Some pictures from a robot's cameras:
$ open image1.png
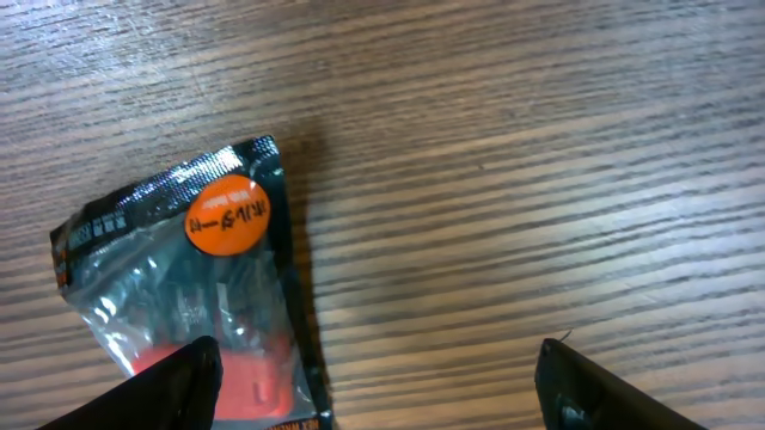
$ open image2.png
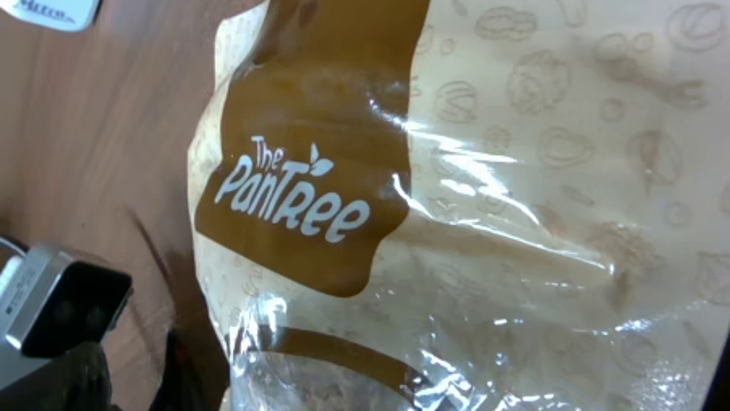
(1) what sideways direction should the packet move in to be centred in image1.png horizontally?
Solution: right
